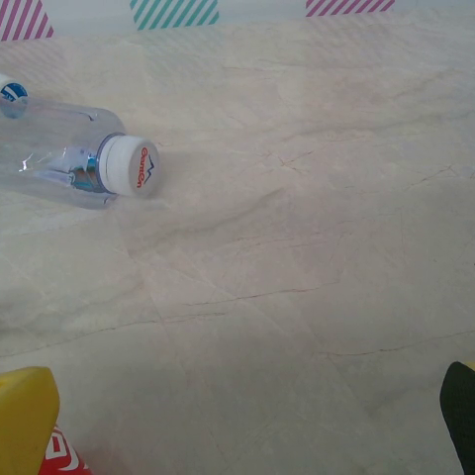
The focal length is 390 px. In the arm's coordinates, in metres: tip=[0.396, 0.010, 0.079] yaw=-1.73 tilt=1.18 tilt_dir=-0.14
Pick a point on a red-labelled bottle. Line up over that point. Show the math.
Red-labelled bottle: pixel (62, 452)
Going straight down, the gripper lands at: (261, 452)
Gap right in the image: about -0.067 m
Gap up in the image: about -0.003 m
Image right, in the arm's axes = (cos(yaw), sin(yaw)) = (cos(-1.73), sin(-1.73)) = (-0.159, -0.987)
Image up, in the arm's axes = (-sin(yaw), cos(yaw)) = (0.987, -0.159)
Move = gap right * image right + gap up * image up = -0.067 * (-0.159, -0.987) + (-0.003) * (0.987, -0.159) = (0.008, 0.067) m
New position = tip + move = (0.396, 0.010) + (0.008, 0.067) = (0.404, 0.077) m
Distance to move = sqrt(0.008^2 + 0.067^2) = 0.067 m
Lined up before the move (within 0.02 m)? 0.067 >= 0.02, so no
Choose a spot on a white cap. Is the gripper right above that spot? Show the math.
White cap: pixel (128, 165)
Going straight down, the gripper lands at: (261, 452)
Gap right in the image: about -0.061 m
Gap up in the image: about 0.123 m
Image right, in the arm's axes = (cos(yaw), sin(yaw)) = (cos(-1.73), sin(-1.73)) = (-0.159, -0.987)
Image up, in the arm's axes = (-sin(yaw), cos(yaw)) = (0.987, -0.159)
Move = gap right * image right + gap up * image up = -0.061 * (-0.159, -0.987) + 0.123 * (0.987, -0.159) = (0.131, 0.041) m
New position = tip + move = (0.396, 0.010) + (0.131, 0.041) = (0.527, 0.051) m
Distance to move = sqrt(0.131^2 + 0.041^2) = 0.137 m
Lined up (within 0.02 m)? 0.137 >= 0.02, so no
